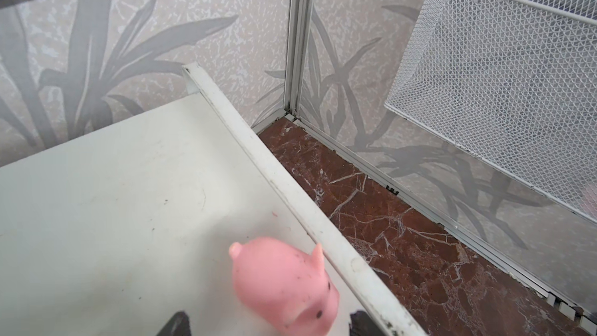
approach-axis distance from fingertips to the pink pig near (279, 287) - 1 centimetre
